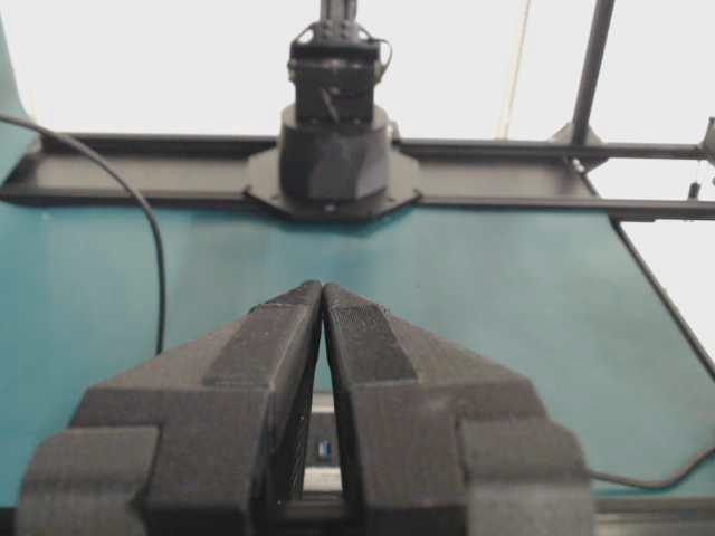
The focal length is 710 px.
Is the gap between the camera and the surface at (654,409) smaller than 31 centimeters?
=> nope
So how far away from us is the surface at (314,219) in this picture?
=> Looks like 76.0 centimeters.
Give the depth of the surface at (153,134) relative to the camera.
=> That's 95.4 centimeters.
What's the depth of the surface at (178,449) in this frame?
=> 6.0 centimeters.
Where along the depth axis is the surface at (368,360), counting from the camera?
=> Depth: 7.7 centimeters.
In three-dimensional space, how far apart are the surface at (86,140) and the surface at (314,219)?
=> Estimated: 38.9 centimeters.
